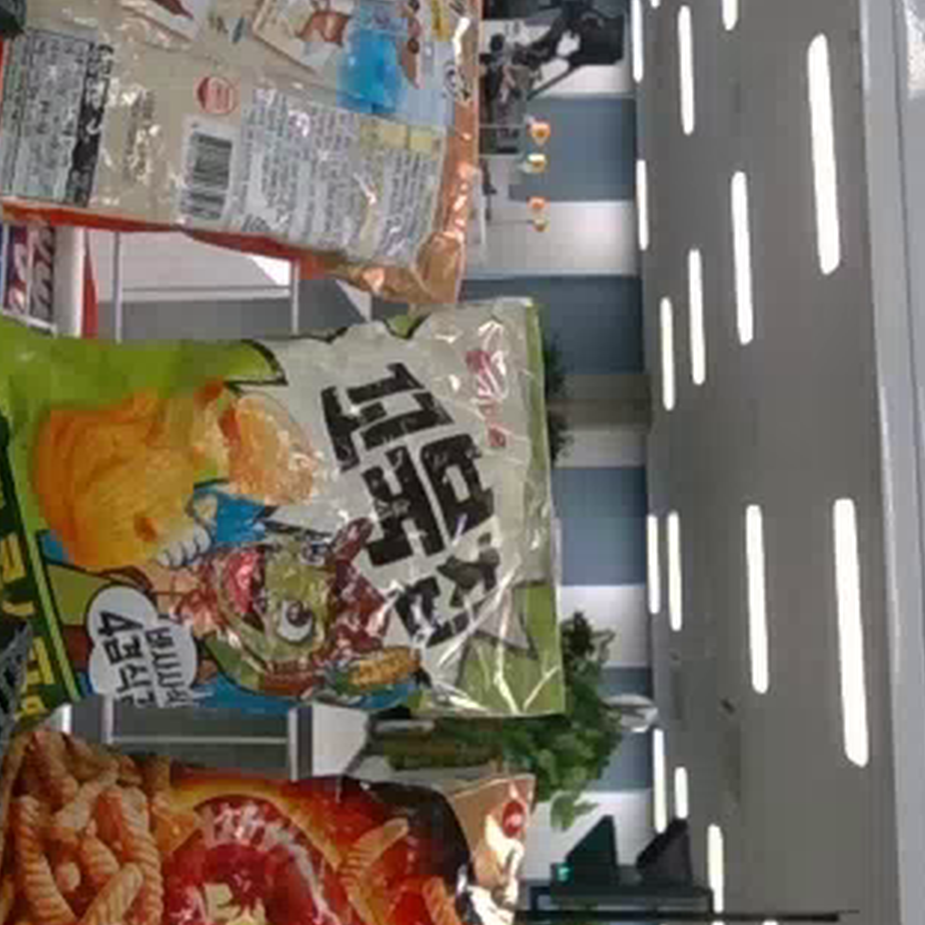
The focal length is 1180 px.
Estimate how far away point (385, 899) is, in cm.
42.0
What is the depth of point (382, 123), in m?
0.479
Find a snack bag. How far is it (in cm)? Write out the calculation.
Pixel: (310, 519)
Opposite edges: (244, 344), (254, 707)
Size in pixels = sqrt((254 - 244)^2 + (707 - 344)^2) = 363 px
Actual size ≈ 13.4 cm
Depth = focal length * actual size / size in pixels = 1180 * 13.4 / 363 = 43.6 cm
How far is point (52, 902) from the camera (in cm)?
39.4
